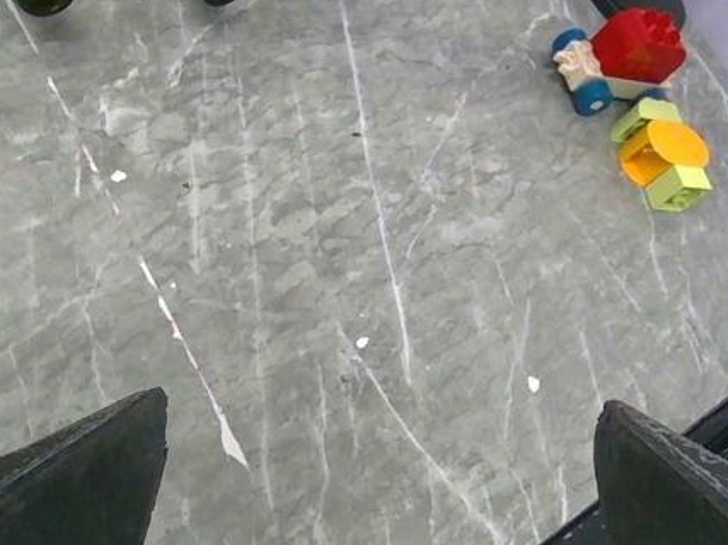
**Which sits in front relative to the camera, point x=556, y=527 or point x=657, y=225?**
point x=556, y=527

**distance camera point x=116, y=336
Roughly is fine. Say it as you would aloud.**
three hundred twenty-six millimetres

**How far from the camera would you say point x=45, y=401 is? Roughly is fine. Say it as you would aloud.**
three hundred one millimetres

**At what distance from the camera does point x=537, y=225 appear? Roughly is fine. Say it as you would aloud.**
four hundred seventy-seven millimetres

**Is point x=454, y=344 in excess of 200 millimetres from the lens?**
yes

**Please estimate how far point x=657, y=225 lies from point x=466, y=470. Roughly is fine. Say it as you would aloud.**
two hundred seventy-one millimetres

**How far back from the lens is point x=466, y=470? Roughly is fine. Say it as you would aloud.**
three hundred sixty-seven millimetres

